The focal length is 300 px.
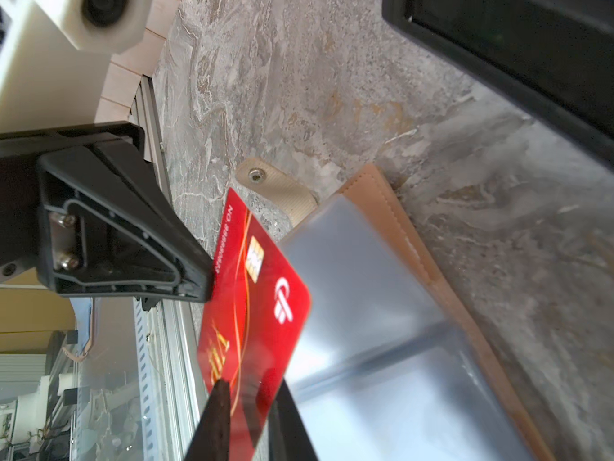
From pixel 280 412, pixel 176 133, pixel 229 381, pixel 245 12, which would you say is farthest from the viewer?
pixel 176 133

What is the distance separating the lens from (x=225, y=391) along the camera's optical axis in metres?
0.083

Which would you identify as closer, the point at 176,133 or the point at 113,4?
the point at 113,4

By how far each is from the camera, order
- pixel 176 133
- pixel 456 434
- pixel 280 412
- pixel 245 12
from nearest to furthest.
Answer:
pixel 280 412 → pixel 456 434 → pixel 245 12 → pixel 176 133

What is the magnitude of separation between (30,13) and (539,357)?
0.199 meters

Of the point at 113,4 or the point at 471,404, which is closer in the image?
the point at 113,4

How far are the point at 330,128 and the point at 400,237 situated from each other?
77 millimetres

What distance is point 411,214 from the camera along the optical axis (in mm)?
145

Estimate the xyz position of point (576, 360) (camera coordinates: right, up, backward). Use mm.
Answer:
(77, -36, -108)

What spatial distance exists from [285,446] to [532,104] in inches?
4.06

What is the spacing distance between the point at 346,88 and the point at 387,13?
55 millimetres

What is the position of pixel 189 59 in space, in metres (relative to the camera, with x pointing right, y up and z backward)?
(-0.151, 0.204, -0.358)

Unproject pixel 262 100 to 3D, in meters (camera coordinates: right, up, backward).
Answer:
(-0.037, 0.097, -0.236)

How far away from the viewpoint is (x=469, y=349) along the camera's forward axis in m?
0.123

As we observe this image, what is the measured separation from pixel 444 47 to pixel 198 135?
0.262 m

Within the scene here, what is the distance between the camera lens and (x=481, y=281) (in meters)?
0.125

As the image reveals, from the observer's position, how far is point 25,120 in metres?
0.100

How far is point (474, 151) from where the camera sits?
13.2cm

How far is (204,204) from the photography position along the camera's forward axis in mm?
283

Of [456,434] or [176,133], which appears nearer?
[456,434]

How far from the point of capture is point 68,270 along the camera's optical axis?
11.2cm

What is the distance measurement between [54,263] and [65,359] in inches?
30.60

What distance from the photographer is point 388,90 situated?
16.0 centimetres
